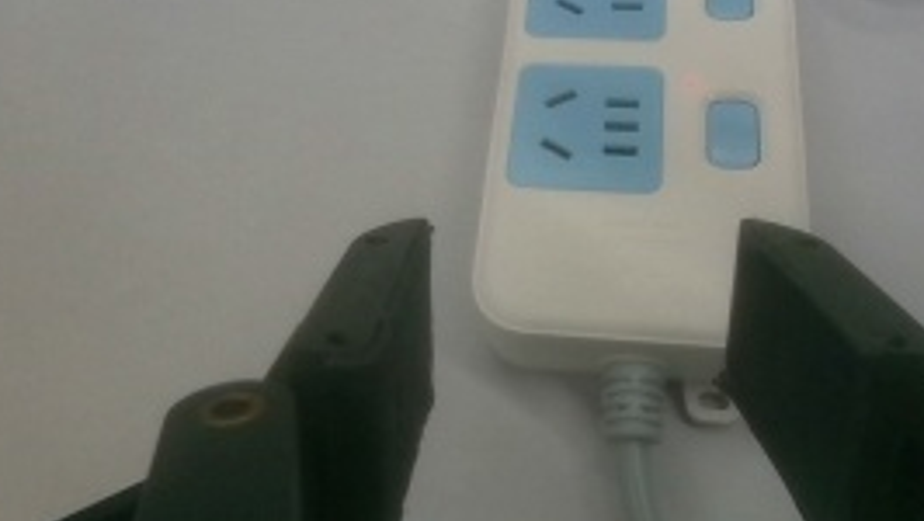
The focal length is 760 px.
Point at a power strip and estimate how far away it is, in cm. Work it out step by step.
Location: (633, 92)
Edge pixels: (500, 77), (798, 101)
Span in the image = √((798 − 500)² + (101 − 77)²) = 299 px
True span ≈ 6.9 cm
Distance = focal length × true span / span in the image = 760 × 6.9 / 299 = 17.5 cm
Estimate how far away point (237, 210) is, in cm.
20.4
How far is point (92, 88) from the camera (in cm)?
22.7
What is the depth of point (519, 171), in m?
0.169
